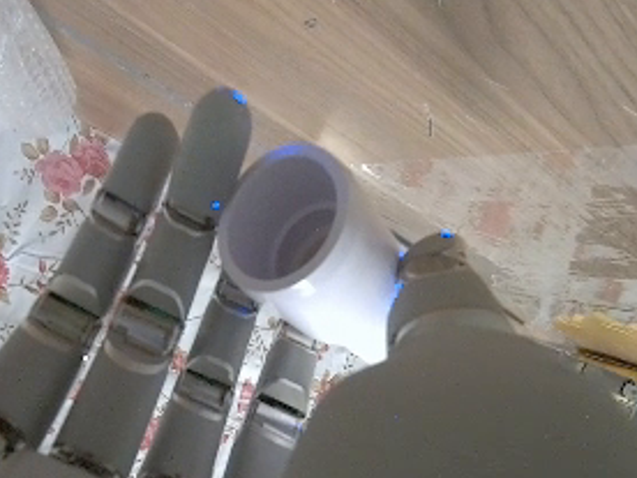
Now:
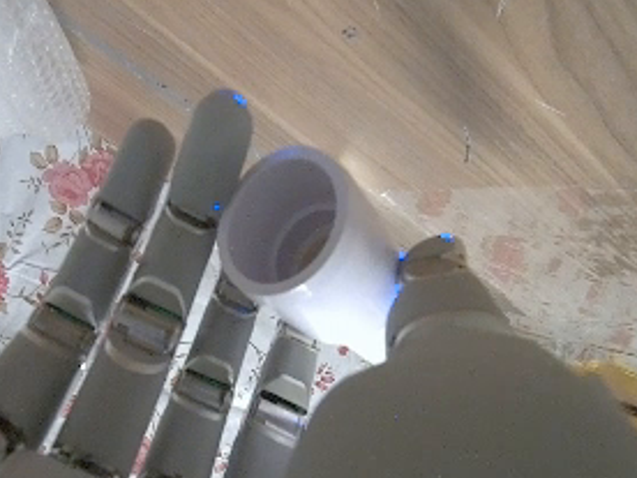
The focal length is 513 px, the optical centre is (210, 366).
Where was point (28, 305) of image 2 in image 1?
[30, 294]
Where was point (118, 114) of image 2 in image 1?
[105, 103]
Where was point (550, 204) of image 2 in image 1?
[510, 170]
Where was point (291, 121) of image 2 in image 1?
[268, 104]
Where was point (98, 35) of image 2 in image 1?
[80, 31]
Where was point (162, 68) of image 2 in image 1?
[143, 59]
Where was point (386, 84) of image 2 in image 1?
[350, 67]
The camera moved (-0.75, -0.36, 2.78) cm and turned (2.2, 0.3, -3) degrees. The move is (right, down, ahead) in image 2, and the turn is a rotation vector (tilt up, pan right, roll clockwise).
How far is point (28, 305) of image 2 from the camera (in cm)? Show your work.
Match in image 1: (30, 294)
Lens distortion: small
Corrected for the turn = (30, 294) rotated by (-2.2, -0.3, 3) degrees = (31, 305)
Parallax in x = 31 - 28 = 3 px, too small to triangulate
Estimated depth ≈ 70.1 cm
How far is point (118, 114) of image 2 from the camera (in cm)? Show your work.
Match in image 1: (105, 103)
Lens distortion: small, but non-square pixels can throw off triangulation
Estimated depth ≈ 53.1 cm
